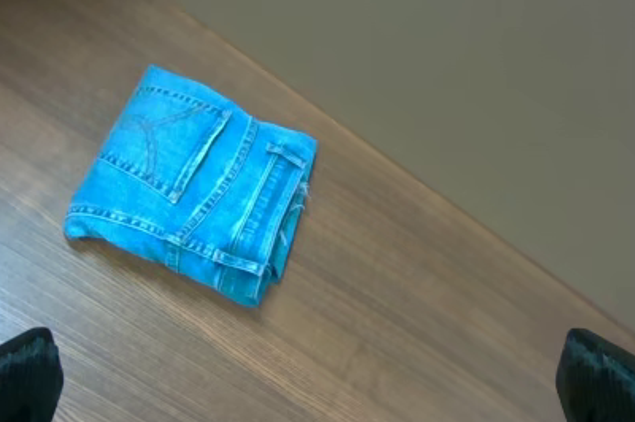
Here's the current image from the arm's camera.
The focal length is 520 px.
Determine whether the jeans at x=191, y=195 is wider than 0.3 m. no
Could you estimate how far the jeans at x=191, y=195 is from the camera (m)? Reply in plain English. Around 0.540 m.
